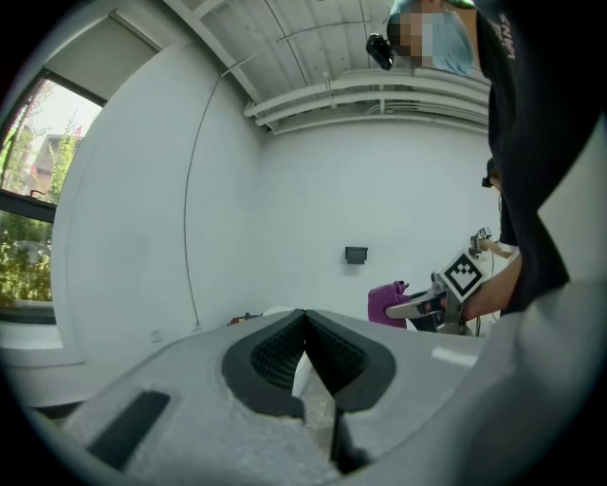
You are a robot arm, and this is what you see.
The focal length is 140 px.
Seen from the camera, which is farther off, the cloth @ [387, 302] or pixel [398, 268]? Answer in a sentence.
Between the cloth @ [387, 302] and pixel [398, 268], the object deeper in the scene is pixel [398, 268].
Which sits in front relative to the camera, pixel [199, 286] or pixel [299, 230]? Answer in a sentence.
Comparing how far pixel [199, 286] and pixel [299, 230] are from the camera, the nearer is pixel [199, 286].
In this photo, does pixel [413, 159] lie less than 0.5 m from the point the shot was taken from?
No
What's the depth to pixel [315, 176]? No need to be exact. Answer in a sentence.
Along the camera's viewing axis, pixel [315, 176] is 1.39 m out.
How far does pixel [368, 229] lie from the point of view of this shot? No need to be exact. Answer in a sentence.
Pixel [368, 229] appears at a camera distance of 1.16 m.
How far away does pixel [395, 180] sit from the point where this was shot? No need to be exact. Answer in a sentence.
In camera coordinates, pixel [395, 180] has a depth of 1.12 m.
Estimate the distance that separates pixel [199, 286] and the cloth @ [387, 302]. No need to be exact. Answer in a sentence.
Pixel [199, 286] and the cloth @ [387, 302] sit about 1.23 m from each other.
